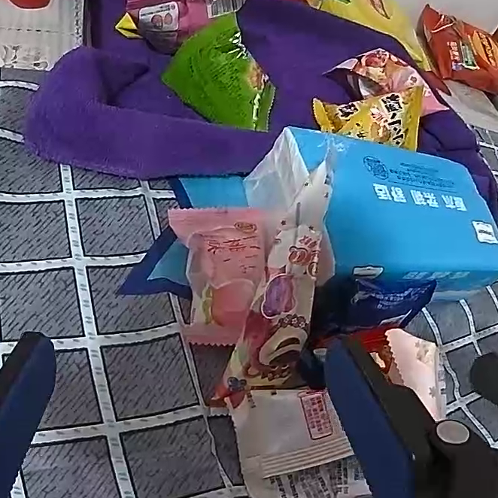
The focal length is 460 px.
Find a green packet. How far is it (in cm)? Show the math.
Pixel: (213, 71)
Opposite edges: (186, 103), (258, 64)
Span in pixels = √((258 − 186)² + (103 − 64)²) = 82 px
True span ≈ 5.2 cm
Distance from the camera = focal length × true span / span in pixels = 460 × 5.2 / 82 = 29.2 cm
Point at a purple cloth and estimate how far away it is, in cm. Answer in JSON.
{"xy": [104, 112], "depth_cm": 22.3}
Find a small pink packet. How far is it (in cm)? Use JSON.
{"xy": [226, 241], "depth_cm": 22.7}
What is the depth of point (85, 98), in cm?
22.2
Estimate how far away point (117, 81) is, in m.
0.28
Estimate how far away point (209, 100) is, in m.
0.28
